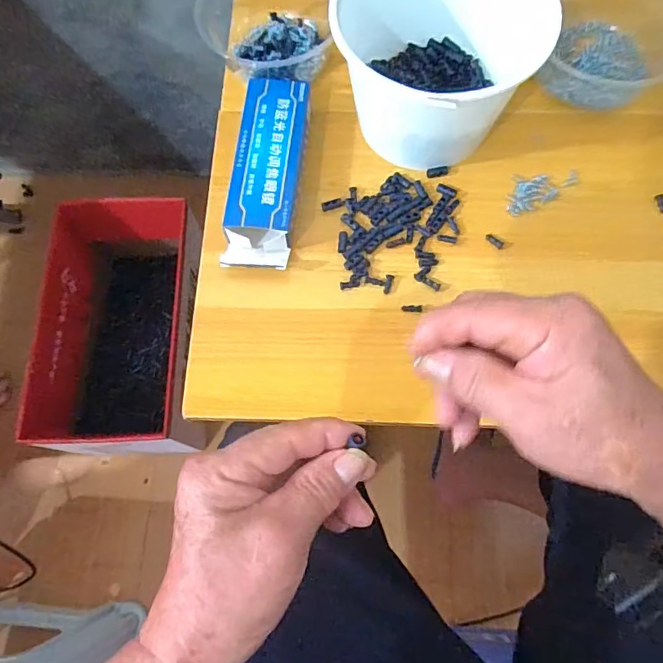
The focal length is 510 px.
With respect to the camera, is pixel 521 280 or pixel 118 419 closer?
pixel 521 280

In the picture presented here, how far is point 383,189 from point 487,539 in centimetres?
62.1

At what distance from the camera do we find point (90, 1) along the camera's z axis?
2.480ft

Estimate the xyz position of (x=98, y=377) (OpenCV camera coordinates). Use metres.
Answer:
(-0.398, 0.079, 0.875)

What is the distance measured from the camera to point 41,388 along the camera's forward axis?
0.790 metres

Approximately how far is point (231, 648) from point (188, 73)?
2.873 ft

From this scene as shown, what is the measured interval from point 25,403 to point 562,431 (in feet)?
2.578

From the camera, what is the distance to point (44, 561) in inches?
34.56

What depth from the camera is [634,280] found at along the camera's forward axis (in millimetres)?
433

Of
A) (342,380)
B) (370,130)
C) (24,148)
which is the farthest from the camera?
(24,148)

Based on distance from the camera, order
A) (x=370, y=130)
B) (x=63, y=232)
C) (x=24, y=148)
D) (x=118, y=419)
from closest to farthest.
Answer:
1. (x=370, y=130)
2. (x=63, y=232)
3. (x=118, y=419)
4. (x=24, y=148)

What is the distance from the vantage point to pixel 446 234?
44.4 cm

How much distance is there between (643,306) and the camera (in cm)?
42.6

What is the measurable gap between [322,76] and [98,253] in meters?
0.530

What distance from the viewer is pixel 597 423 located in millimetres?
211

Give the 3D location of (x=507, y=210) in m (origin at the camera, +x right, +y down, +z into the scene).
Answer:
(0.153, -0.106, 0.448)

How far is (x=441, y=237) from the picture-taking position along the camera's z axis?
44.4 cm

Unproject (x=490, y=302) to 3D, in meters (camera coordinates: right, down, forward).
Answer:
(0.073, -0.013, 0.236)

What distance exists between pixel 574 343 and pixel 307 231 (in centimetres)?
28.3

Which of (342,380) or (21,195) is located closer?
(342,380)

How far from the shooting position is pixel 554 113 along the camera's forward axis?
0.493 meters

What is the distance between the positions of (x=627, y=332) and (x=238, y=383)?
1.053 feet

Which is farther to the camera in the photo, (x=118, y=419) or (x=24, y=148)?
(x=24, y=148)
